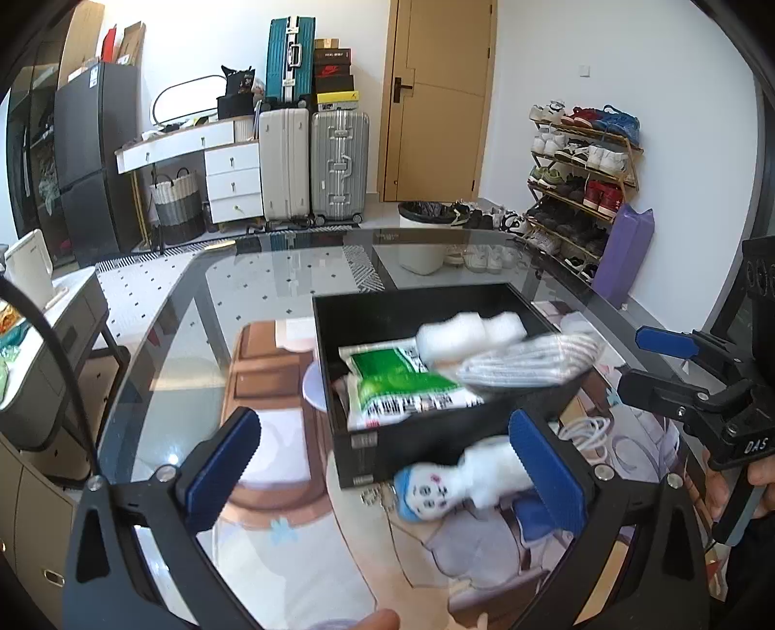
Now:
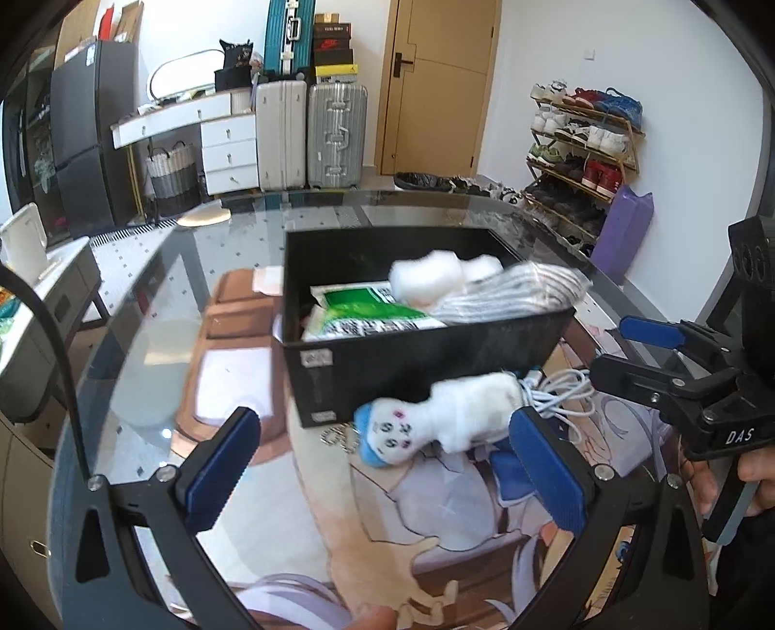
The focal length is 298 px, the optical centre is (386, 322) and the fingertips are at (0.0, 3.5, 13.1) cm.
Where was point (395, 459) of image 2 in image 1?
[432, 517]
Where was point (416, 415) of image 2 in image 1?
[451, 479]
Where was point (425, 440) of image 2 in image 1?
[459, 499]
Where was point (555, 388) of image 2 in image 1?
[572, 436]
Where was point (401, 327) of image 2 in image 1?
[437, 403]
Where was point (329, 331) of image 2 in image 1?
[371, 410]
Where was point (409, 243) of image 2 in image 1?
[431, 300]
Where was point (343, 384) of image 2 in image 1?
[383, 453]
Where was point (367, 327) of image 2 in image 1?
[407, 405]
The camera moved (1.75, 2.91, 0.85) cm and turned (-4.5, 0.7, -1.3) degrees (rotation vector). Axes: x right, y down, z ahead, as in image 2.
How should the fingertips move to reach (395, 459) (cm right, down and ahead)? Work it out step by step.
Same point in image 1: (432, 517)
Lens distortion: too large to triangulate
Depth by eye ≈ 14.5 cm
Right of the camera ≈ 0.5 cm
Down from the camera ≈ 7.2 cm
Offset = (right, down, depth) - fingertips = (0.5, 7.2, 14.5) - (0.0, 3.5, 13.1) = (0.5, 3.7, 1.4) cm
Is that point where the fingertips would close? no
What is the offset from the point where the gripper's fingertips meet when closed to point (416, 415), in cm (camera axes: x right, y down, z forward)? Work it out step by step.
Same point in image 1: (451, 479)
Lens distortion: too large to triangulate
Depth by eye ≈ 14.3 cm
Right of the camera = (x - centre x) · depth / focal length = (416 - 386) · 14.3 / 298 = 1.4 cm
Down from the camera = (y - centre y) · depth / focal length = (415 - 322) · 14.3 / 298 = 4.5 cm
Offset = (right, down, depth) - fingertips = (1.4, 4.5, 14.3) - (0.0, 3.5, 13.1) = (1.4, 1.0, 1.2) cm
Is that point where the fingertips would close? maybe
